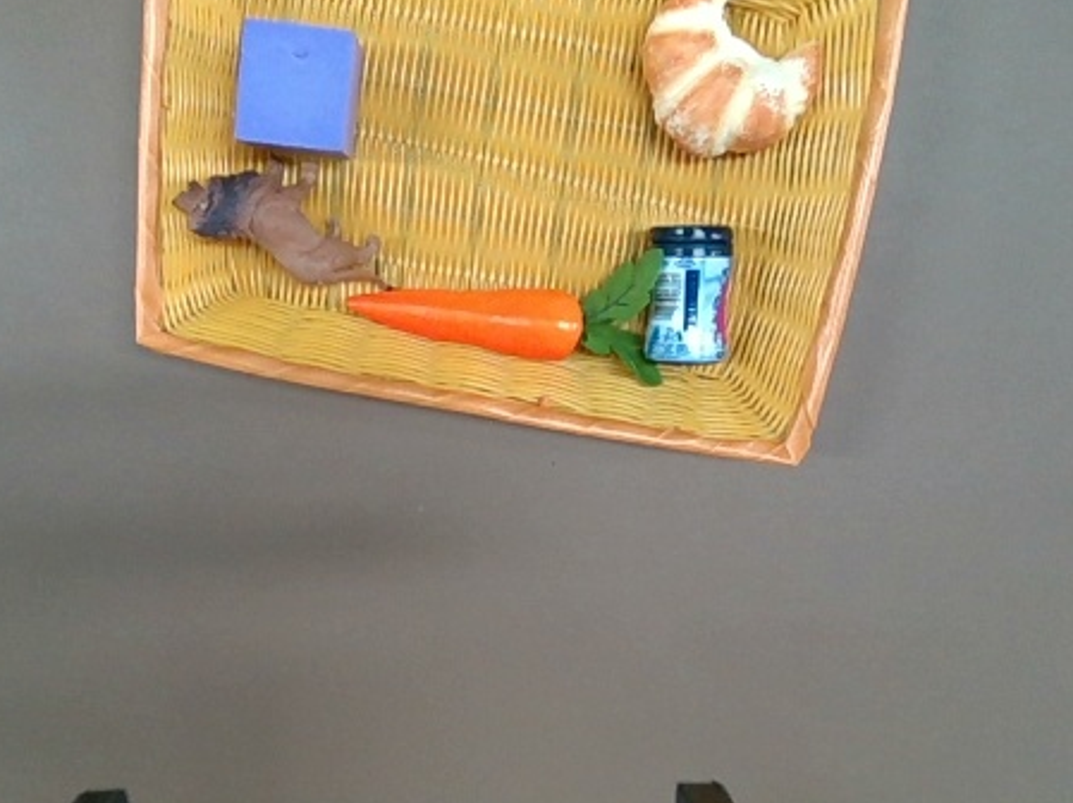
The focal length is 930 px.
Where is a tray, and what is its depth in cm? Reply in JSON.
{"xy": [849, 194], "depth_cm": 49.4}
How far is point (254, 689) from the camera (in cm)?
64.3
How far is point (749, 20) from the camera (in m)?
0.53
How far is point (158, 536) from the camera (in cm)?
61.9
